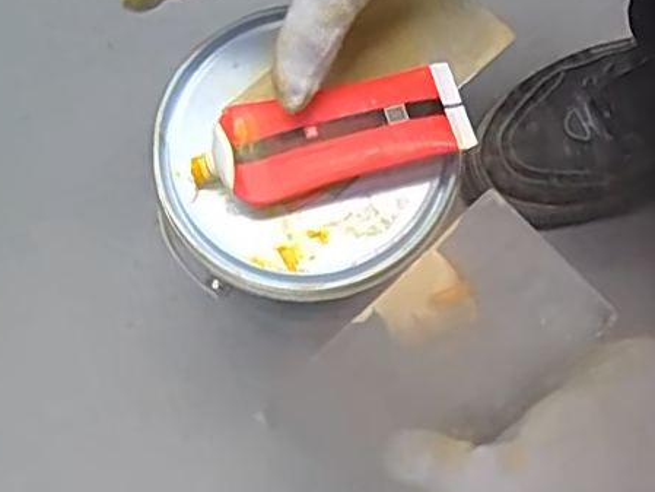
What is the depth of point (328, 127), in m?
0.390
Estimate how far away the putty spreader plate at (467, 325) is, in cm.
33.5
